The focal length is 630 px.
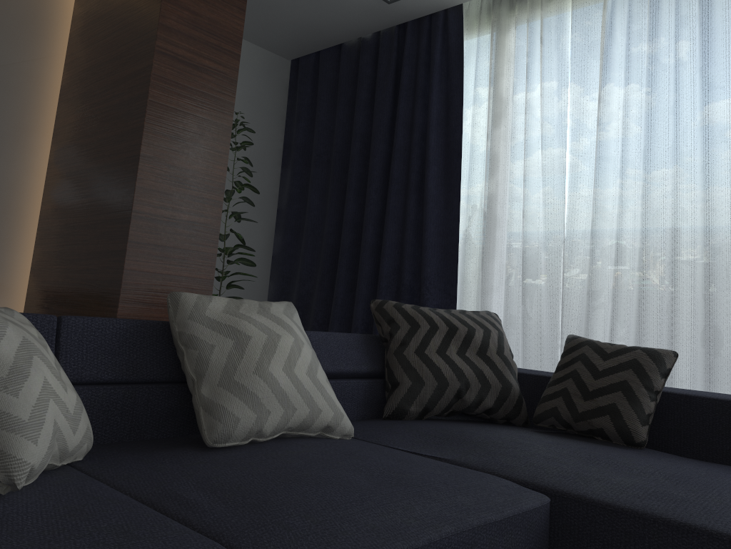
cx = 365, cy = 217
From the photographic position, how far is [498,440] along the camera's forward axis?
6.11ft

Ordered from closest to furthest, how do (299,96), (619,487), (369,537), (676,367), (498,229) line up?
(369,537) → (619,487) → (676,367) → (498,229) → (299,96)

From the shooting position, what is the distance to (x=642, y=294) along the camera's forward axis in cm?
284

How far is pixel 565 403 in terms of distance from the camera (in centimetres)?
217

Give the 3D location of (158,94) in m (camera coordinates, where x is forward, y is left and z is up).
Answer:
(2.84, 0.93, 0.55)

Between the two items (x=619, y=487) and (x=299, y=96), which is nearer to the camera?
(x=619, y=487)

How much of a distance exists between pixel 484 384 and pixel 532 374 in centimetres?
26

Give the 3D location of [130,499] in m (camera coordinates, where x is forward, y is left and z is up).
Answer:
(1.16, 0.43, -0.51)

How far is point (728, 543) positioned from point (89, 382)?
4.80 ft

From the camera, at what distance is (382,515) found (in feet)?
3.82

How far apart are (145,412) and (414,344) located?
1040mm

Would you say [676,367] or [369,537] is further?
[676,367]

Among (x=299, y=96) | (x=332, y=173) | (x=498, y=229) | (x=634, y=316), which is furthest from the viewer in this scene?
(x=299, y=96)

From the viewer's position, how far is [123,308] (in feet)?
8.76

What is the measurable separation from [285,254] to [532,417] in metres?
2.43

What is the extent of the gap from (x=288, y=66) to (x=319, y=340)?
3034mm

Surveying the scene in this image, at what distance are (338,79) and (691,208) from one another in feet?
8.24

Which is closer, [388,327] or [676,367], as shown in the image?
[388,327]

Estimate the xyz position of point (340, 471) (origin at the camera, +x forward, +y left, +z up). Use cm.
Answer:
(140, 6, -56)

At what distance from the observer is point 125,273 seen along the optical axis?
8.81ft

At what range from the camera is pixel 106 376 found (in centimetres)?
160

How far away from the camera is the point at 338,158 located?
14.0 feet

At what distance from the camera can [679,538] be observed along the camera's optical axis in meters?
1.30
